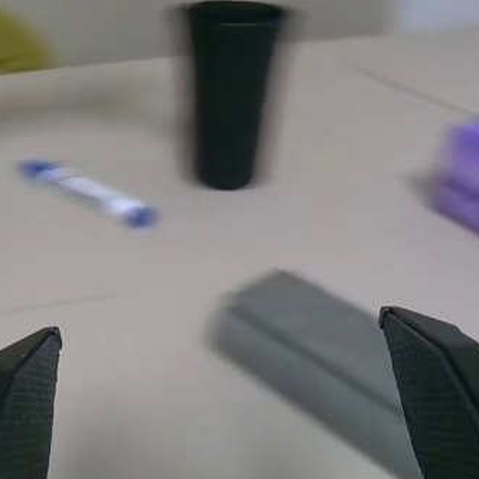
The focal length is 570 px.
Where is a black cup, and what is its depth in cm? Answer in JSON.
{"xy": [233, 35], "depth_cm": 35.0}
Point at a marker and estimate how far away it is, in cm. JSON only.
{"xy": [123, 208], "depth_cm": 38.4}
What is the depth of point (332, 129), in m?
0.526
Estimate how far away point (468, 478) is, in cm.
8.8
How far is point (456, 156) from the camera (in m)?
0.374
